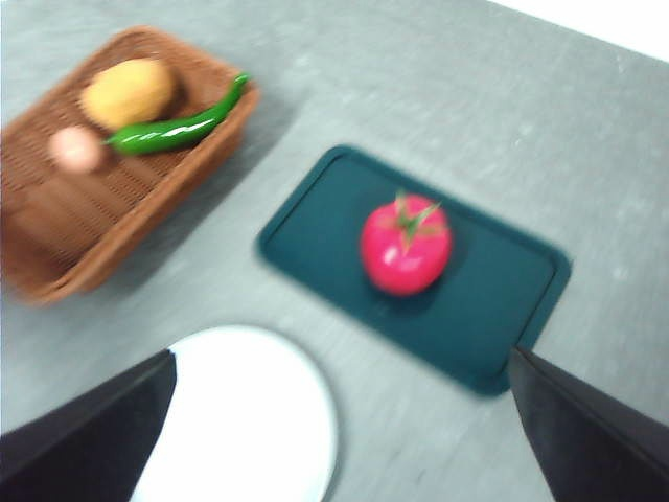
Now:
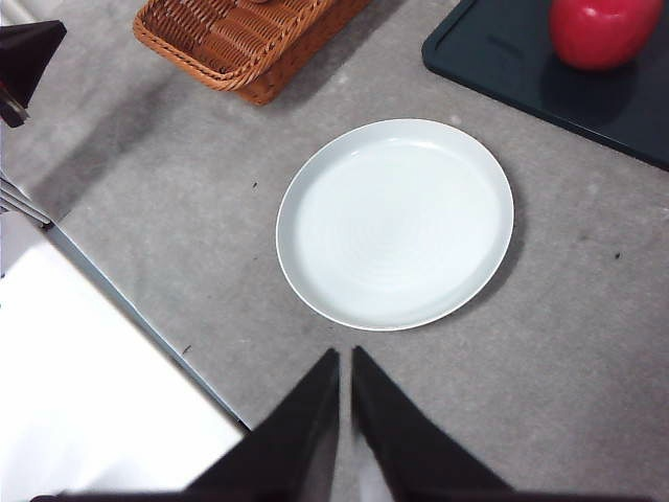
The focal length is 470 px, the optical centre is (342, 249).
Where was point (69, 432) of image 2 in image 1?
out of view
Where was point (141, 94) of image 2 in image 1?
out of view
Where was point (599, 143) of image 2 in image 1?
[407, 356]
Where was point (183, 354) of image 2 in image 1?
out of view
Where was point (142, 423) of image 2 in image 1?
out of view
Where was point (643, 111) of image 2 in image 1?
[441, 326]
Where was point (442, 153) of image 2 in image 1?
[273, 364]
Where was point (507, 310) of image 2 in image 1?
out of view
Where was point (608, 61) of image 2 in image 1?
[410, 287]
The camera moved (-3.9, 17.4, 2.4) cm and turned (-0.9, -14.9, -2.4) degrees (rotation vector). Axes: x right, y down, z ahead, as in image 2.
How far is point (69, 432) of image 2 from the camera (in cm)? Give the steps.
Same point in image 1: out of view, so can't triangulate
Estimated depth ≈ 38.1 cm
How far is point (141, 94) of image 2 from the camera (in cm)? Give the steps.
Same point in image 1: out of view, so can't triangulate
Estimated depth ≈ 54.0 cm
